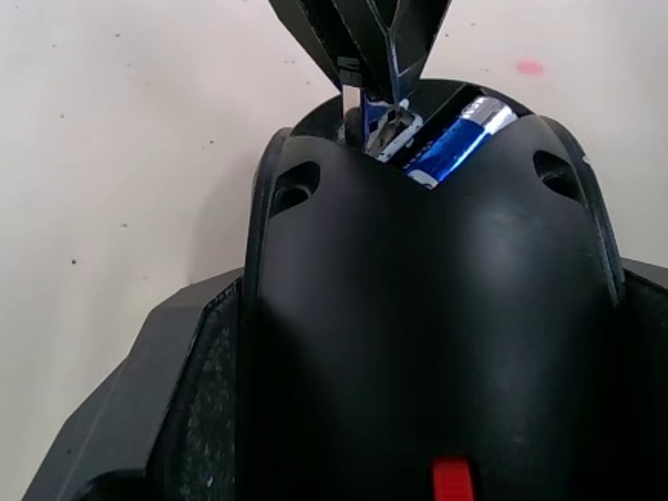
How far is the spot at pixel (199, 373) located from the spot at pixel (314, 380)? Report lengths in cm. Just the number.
1.7
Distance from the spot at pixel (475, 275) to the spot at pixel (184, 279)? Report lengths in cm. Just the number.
5.6
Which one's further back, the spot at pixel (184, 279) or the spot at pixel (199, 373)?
spot at pixel (184, 279)
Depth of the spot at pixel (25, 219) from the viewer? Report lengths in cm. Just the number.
12.4
